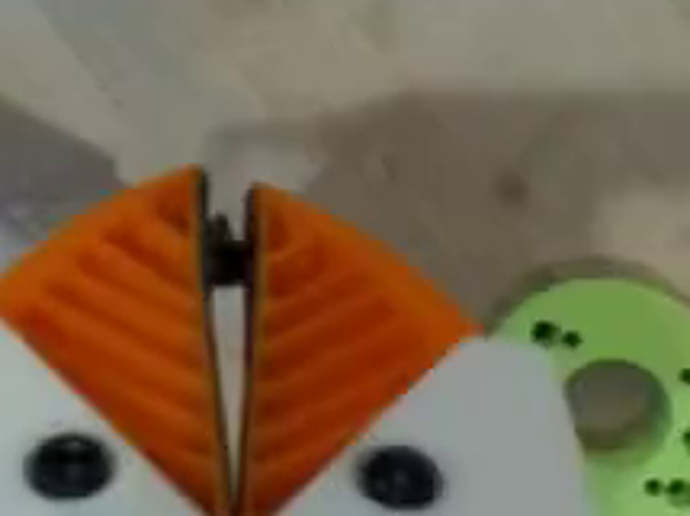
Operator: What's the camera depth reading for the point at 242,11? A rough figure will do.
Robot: About 425 mm
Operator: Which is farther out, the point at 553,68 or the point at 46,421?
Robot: The point at 553,68
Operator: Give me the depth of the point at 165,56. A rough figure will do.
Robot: About 427 mm
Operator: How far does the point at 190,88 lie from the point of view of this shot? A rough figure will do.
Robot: About 428 mm
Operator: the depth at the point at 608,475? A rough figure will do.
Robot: About 424 mm
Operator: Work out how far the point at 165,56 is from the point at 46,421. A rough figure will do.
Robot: About 298 mm
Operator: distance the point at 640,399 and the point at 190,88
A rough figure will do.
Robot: About 196 mm
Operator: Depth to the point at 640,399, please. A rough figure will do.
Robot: About 438 mm
